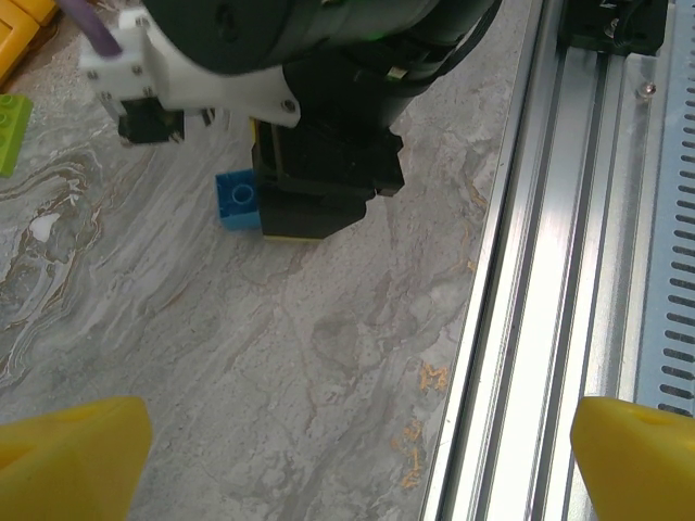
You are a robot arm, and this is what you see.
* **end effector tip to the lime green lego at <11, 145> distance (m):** 0.346
